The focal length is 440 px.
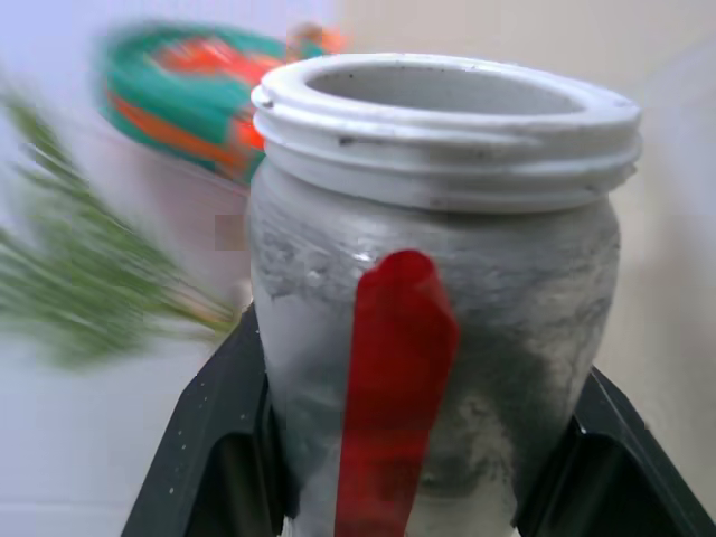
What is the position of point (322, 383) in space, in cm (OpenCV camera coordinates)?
(-0.4, 1.4, 5.5)

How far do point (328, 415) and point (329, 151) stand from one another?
0.033 meters

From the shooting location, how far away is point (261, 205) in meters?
0.060

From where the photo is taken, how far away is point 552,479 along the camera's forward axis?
0.064 m

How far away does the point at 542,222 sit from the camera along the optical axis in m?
0.055

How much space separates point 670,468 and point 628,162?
41 millimetres

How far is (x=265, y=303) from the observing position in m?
0.059

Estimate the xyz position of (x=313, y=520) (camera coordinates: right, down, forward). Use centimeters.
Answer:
(-0.7, 3.7, 6.5)

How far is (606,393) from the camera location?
0.067 metres

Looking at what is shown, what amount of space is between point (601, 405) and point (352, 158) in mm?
51

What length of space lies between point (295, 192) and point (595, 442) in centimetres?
5.3

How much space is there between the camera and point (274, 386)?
0.201 feet

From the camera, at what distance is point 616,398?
0.217 feet

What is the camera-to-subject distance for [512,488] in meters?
0.062

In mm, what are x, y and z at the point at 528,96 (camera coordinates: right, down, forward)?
(26, -26, 66)

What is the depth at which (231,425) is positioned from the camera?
0.058 meters

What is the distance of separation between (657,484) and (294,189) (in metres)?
0.060
